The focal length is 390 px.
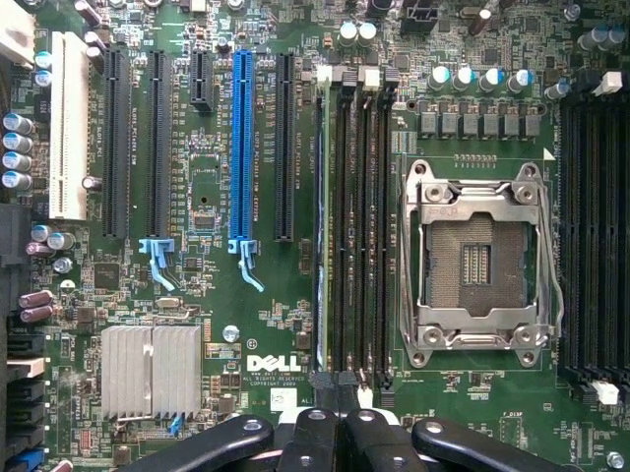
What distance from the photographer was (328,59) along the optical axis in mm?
196

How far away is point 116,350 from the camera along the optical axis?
18.2 cm

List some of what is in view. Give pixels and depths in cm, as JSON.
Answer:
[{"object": "ram", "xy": [320, 226], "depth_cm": 18.9}]

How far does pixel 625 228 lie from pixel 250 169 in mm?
194

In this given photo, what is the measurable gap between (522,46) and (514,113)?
36 mm

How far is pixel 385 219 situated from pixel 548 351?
0.109 metres

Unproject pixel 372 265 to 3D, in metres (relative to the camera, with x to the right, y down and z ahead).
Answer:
(0.029, 0.012, 0.193)

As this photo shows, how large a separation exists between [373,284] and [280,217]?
5.7cm

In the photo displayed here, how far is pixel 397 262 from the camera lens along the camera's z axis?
194mm

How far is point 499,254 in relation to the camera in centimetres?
19.5

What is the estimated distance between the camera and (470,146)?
0.198m

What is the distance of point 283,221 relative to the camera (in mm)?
191

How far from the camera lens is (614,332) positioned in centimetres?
19.7

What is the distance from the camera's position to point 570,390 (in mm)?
198

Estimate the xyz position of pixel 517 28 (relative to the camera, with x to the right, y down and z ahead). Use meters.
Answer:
(0.106, -0.111, 0.199)
